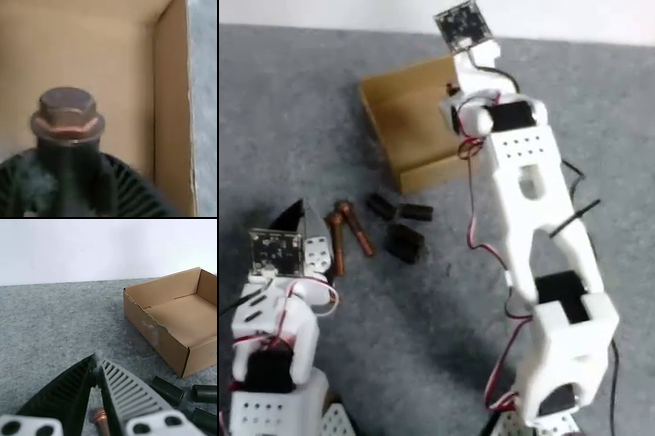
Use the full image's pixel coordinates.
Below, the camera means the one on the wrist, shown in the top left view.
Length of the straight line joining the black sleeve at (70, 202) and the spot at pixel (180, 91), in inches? Close to 5.3 inches.
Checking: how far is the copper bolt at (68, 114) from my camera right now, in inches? The copper bolt at (68, 114) sits about 4.2 inches away.
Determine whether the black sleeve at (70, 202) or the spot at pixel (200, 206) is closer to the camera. The black sleeve at (70, 202) is the nearer one.
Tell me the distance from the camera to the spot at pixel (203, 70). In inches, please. Maybe 11.1 inches.
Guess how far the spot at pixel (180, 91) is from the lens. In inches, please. Looks like 9.1 inches.
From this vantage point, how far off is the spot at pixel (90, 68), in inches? About 10.2 inches from the camera.
